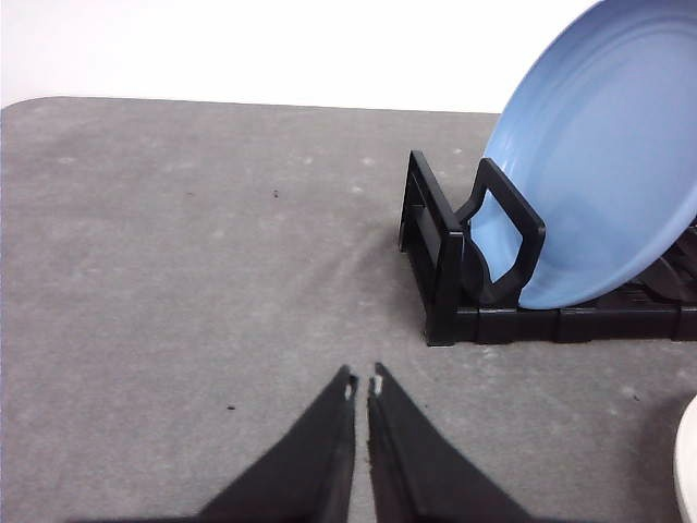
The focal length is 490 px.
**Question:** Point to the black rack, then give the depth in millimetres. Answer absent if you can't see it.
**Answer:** (448, 271), 273 mm

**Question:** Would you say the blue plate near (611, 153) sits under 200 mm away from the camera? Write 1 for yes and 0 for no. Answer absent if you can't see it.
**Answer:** 0

